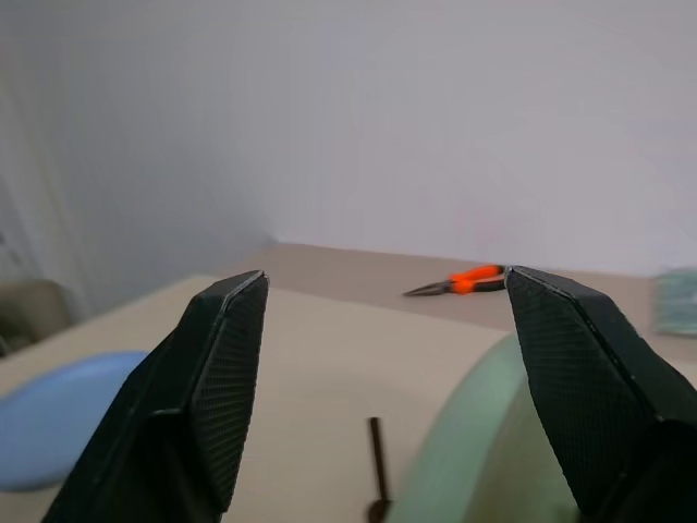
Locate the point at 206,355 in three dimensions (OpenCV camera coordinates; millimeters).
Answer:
(-20, 14, 64)

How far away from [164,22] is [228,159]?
0.285 m

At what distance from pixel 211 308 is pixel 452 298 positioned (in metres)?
0.536

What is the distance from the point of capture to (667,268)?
0.543 m

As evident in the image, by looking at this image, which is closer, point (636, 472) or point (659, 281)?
point (636, 472)

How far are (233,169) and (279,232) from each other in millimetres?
159

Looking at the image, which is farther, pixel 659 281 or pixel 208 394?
pixel 659 281

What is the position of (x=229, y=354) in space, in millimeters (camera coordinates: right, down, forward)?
(-19, 16, 72)

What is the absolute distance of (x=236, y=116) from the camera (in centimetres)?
82.9

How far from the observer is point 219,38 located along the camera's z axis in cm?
79.0

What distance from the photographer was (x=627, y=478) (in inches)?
2.42

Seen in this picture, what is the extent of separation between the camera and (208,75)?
2.713 ft

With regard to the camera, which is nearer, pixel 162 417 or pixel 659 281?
pixel 162 417

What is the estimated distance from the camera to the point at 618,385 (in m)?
0.062

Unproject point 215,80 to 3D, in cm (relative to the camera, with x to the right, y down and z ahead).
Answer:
(-24.6, -34.8, 82.4)

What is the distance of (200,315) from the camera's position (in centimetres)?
7.2

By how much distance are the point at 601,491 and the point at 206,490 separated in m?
0.061

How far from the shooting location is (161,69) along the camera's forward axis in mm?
874

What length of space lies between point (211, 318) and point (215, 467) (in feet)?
0.075

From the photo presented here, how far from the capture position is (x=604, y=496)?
0.214 ft
